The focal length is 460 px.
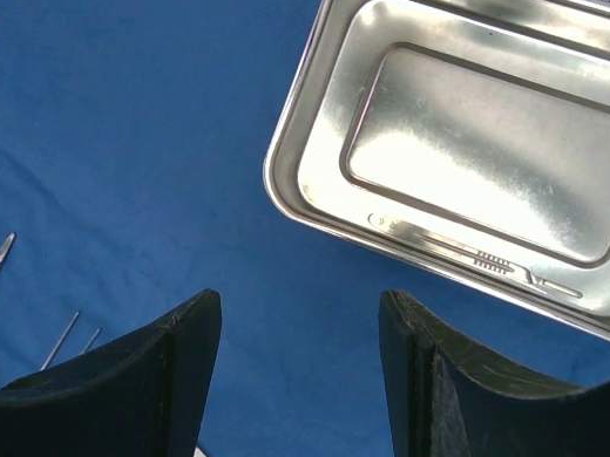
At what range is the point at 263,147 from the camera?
0.308 meters

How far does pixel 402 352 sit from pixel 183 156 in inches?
9.81

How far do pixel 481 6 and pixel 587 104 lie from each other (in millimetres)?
85

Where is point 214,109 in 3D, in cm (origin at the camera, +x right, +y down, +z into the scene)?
(-6.1, -8.0, 31.5)

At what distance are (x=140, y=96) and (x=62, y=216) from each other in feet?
0.336

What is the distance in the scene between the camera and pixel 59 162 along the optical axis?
1.106ft

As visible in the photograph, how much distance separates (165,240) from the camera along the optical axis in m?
0.320

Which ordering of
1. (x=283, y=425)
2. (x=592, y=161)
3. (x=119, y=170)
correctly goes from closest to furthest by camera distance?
1. (x=592, y=161)
2. (x=283, y=425)
3. (x=119, y=170)

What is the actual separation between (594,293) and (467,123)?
0.418 feet

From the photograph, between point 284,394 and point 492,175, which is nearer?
point 492,175

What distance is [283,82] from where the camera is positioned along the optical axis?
0.305m

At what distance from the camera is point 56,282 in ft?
1.107

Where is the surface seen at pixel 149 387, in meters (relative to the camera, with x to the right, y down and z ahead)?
(-0.028, 0.029, 0.084)

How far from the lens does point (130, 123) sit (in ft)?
1.072

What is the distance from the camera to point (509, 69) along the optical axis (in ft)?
0.907

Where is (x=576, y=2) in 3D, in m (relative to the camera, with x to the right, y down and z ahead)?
(0.137, -0.114, 0.230)

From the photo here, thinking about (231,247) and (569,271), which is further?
(231,247)

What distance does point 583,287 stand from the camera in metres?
0.268

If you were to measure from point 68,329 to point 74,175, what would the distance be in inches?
4.38

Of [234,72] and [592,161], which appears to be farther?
[234,72]

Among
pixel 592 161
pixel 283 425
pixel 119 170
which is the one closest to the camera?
pixel 592 161

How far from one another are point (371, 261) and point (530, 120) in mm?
129

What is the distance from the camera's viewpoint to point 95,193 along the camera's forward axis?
1.086 ft
